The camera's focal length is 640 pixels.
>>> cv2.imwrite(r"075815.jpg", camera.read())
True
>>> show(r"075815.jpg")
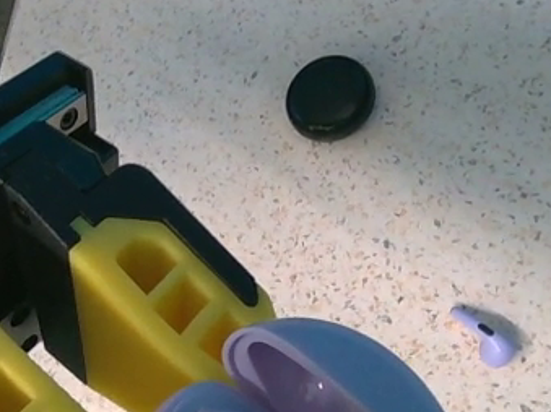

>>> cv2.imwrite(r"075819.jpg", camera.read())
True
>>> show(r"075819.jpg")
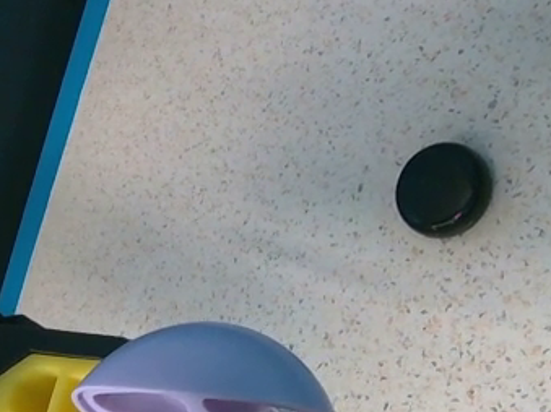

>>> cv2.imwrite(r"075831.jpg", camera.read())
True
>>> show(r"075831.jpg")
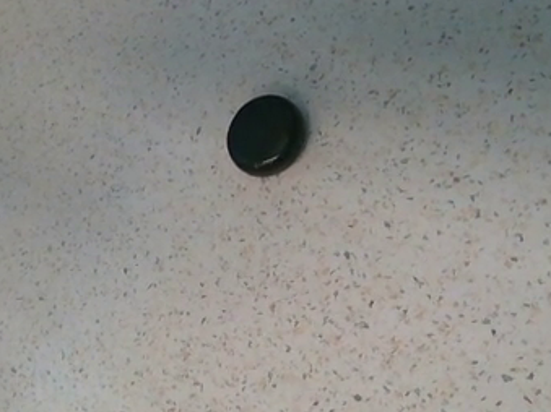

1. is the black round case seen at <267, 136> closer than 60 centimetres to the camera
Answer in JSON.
{"estimate": true}
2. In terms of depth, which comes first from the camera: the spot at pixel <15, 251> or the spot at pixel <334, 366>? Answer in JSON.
{"estimate": "spot at pixel <334, 366>"}
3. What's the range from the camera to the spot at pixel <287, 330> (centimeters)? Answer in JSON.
{"estimate_cm": 35.4}
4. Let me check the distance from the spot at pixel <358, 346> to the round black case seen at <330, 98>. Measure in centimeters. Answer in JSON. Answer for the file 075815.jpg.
{"estimate_cm": 25.9}
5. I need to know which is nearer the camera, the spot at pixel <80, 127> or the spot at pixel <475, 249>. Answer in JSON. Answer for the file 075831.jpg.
{"estimate": "spot at pixel <475, 249>"}
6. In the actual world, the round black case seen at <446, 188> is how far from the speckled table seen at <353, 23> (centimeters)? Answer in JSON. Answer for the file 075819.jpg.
{"estimate_cm": 14.8}
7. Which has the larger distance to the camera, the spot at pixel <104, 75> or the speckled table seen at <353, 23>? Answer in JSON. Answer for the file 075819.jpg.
{"estimate": "spot at pixel <104, 75>"}
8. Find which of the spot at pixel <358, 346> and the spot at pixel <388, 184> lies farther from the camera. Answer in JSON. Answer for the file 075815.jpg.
{"estimate": "spot at pixel <388, 184>"}
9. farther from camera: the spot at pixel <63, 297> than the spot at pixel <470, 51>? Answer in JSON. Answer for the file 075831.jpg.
{"estimate": true}
